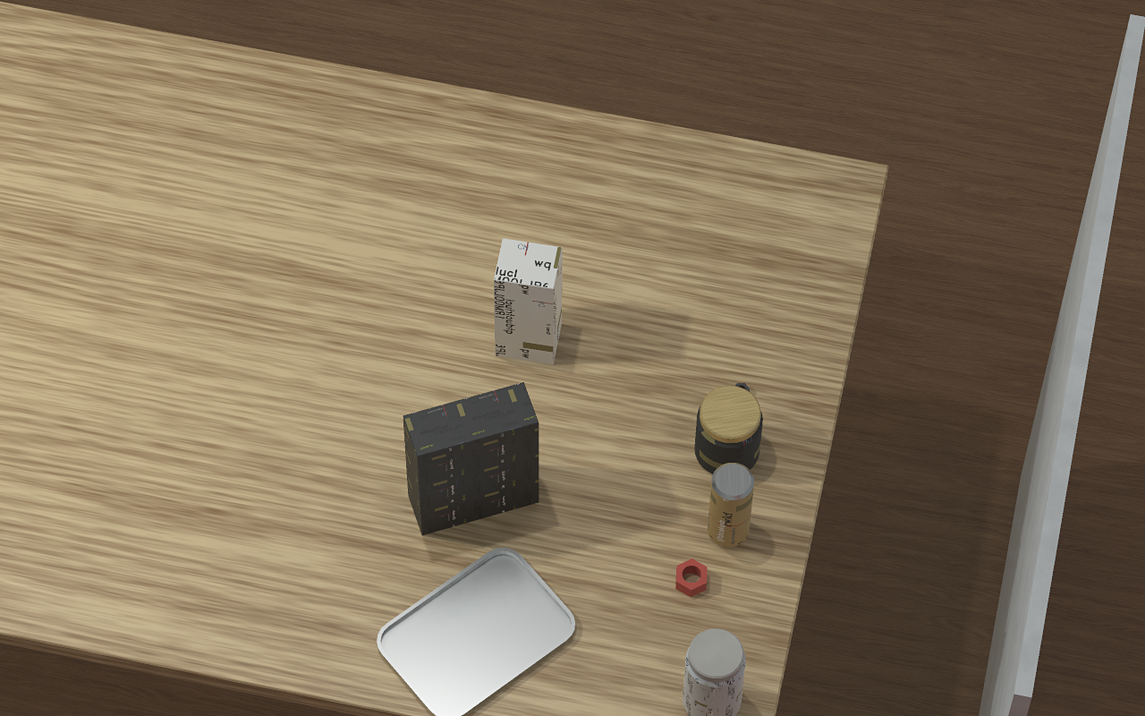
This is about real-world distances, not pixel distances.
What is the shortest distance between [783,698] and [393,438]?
953 millimetres

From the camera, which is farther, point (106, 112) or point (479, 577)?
point (106, 112)

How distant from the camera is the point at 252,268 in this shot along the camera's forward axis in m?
4.792

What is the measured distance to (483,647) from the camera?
4509mm

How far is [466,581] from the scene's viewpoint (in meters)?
4.556

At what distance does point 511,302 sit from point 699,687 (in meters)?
0.571

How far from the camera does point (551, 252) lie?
458.4cm

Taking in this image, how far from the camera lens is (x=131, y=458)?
4645 millimetres

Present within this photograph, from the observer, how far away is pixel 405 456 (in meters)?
4.531

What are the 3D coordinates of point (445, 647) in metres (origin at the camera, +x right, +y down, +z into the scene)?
(-0.159, 0.360, 4.509)

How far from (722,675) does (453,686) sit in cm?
35.4

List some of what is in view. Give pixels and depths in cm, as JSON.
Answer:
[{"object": "box", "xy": [471, 458], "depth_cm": 446.1}]

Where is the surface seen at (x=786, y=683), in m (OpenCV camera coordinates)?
(0.316, 0.480, 5.352)

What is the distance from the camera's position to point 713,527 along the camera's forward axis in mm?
4557

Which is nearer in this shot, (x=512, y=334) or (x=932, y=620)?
(x=512, y=334)

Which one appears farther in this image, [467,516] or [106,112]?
[106,112]

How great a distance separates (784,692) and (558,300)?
954mm

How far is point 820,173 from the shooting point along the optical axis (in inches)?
191.94
